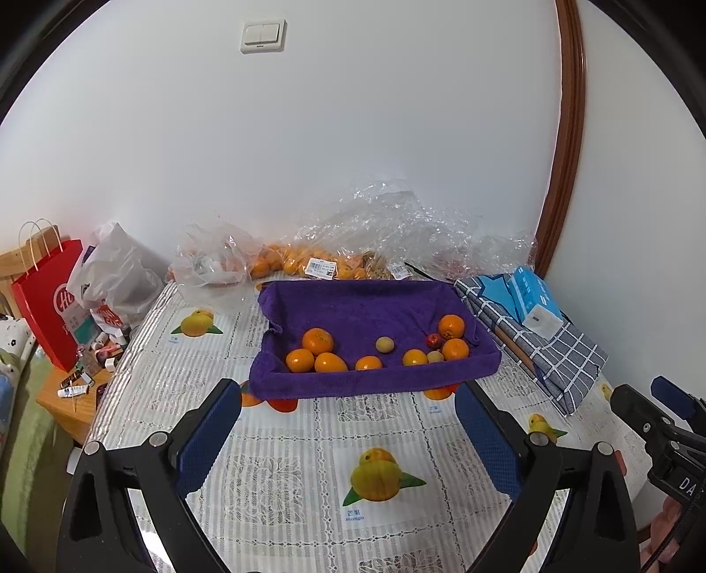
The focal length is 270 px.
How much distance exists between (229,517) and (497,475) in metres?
0.243

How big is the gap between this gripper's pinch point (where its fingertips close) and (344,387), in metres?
0.194

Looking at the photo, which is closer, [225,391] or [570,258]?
[225,391]

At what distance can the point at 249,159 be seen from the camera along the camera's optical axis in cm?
48.4

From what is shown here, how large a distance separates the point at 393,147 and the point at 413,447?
55.7 centimetres

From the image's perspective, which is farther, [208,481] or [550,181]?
[550,181]

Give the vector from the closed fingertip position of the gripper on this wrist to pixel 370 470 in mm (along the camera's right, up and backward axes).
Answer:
(23, -136, -112)

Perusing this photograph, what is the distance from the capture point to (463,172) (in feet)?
1.816

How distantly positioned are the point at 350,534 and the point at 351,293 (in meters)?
0.381

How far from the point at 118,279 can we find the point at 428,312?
2.063ft

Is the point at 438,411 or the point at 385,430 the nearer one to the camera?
the point at 385,430

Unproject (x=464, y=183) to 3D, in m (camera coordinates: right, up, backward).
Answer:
(0.281, 0.298, -0.569)

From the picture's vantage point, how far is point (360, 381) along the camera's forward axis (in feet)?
1.032

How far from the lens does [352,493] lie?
0.220 meters

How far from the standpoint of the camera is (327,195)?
0.555 m

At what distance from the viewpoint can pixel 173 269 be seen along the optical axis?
0.323 metres

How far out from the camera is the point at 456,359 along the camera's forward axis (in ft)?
1.122

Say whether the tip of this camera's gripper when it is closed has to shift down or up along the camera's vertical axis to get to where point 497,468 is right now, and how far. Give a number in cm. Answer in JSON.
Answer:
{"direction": "down", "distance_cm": 1.7}

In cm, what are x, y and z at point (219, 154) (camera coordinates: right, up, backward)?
(-27.4, 32.2, -46.4)

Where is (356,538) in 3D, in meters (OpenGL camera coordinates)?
(0.007, -0.213, -0.180)

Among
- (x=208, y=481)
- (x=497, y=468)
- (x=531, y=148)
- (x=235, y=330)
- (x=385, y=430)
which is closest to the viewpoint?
(x=497, y=468)

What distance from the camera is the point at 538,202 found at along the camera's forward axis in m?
0.608

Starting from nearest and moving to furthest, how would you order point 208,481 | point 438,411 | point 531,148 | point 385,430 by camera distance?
point 208,481 < point 385,430 < point 438,411 < point 531,148

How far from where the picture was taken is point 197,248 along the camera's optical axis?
37.5 cm

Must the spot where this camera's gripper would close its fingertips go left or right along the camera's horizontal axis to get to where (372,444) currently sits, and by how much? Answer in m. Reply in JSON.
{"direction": "right", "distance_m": 0.027}

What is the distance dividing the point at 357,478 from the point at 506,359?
320mm

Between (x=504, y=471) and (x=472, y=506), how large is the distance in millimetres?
231
